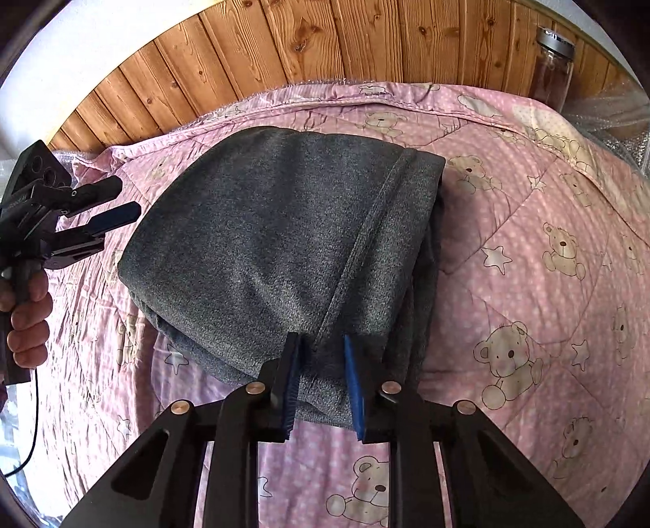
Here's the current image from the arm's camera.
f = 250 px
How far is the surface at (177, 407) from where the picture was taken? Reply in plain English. Seen from the camera, the surface at (177, 407) lies at a depth of 6.4 cm.
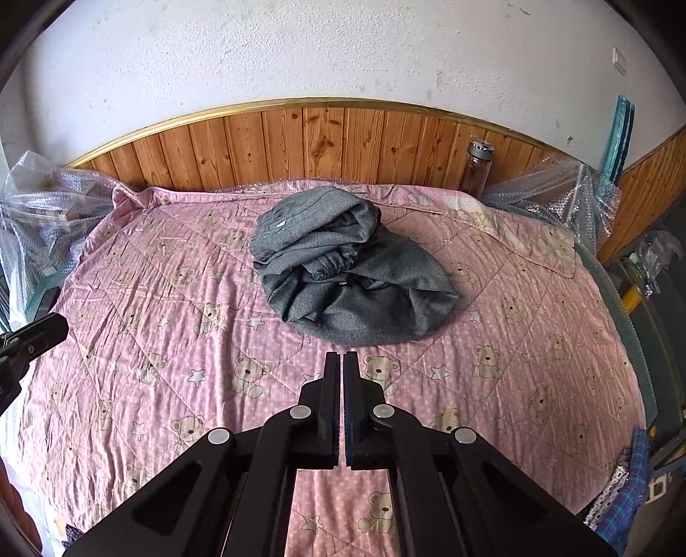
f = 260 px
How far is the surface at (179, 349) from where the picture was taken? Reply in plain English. Seen from the camera, the surface at (179, 349) lies at a depth of 34.1 cm.
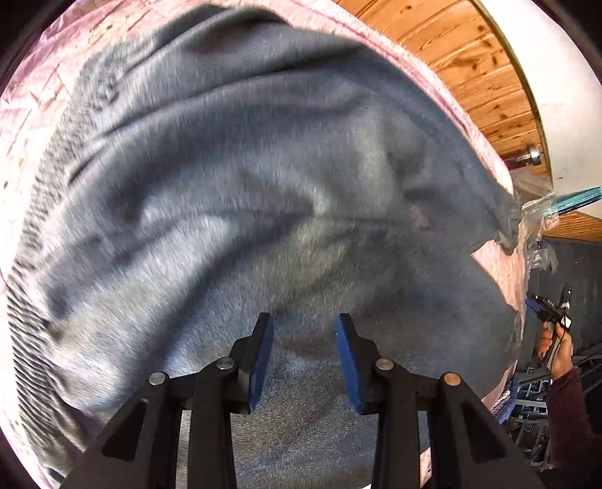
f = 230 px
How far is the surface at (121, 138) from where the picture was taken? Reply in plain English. Seen from the camera, the surface at (121, 138) lies at a depth of 9.4 cm.
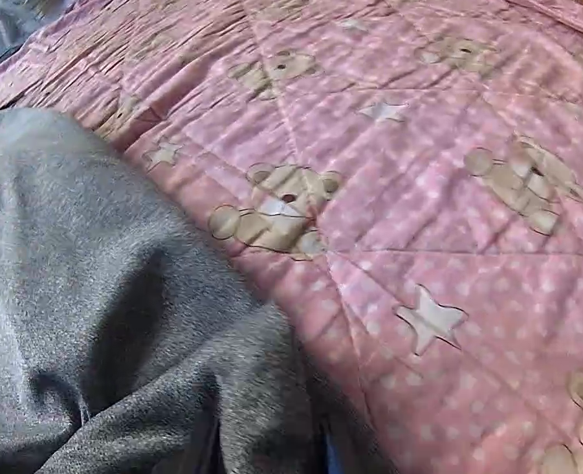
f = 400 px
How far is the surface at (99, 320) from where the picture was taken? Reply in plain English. Seen from the camera, the surface at (99, 320) lies at a depth of 13.3 cm.
